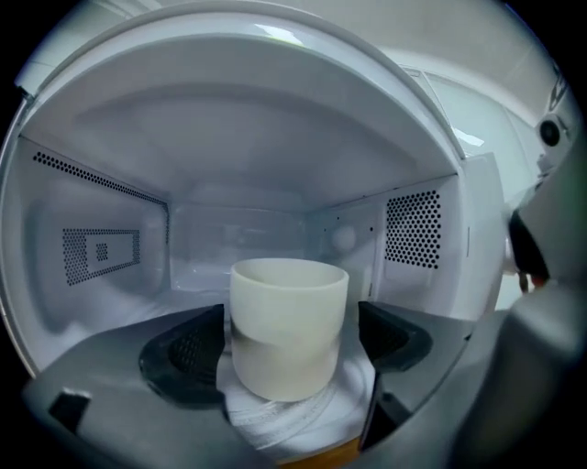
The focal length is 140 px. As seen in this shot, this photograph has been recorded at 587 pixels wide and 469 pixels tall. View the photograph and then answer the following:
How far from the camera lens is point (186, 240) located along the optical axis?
9.31 inches

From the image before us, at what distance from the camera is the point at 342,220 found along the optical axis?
0.603 feet

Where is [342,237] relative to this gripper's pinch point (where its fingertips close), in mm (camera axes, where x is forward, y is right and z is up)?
(70, 58, 52)

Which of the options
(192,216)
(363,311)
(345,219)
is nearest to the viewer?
(363,311)

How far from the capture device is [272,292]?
0.210 feet

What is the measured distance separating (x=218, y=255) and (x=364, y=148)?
0.929 feet

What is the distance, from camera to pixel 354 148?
70 mm

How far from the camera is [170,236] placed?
0.221 meters

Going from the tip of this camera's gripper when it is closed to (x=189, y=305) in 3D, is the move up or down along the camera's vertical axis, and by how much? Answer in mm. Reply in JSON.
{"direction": "down", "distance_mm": 63}

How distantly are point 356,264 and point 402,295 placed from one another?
62mm

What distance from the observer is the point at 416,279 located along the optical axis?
0.270ft

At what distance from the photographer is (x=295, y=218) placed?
28.7cm

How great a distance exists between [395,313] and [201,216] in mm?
311

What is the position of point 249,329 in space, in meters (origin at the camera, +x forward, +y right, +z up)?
(0.065, -0.023, -0.051)

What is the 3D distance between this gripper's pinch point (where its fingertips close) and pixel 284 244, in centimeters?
18.1

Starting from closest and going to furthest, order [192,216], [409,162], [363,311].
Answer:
[409,162], [363,311], [192,216]

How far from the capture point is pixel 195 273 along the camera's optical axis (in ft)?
0.799

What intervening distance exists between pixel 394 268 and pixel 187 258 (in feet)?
1.086

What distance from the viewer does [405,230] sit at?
0.097 meters

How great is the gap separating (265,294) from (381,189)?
0.134 meters

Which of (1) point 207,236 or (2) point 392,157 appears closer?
(2) point 392,157

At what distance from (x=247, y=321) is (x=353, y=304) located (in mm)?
121

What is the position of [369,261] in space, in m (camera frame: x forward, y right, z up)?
(0.132, 0.078, -0.026)

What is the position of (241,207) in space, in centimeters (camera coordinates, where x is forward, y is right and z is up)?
(25.8, -10.1, 5.7)

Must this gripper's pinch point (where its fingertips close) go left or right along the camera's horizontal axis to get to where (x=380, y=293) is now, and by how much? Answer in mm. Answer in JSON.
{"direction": "right", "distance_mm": 73}

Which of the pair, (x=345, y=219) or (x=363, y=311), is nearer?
(x=363, y=311)

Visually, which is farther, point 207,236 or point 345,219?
point 207,236
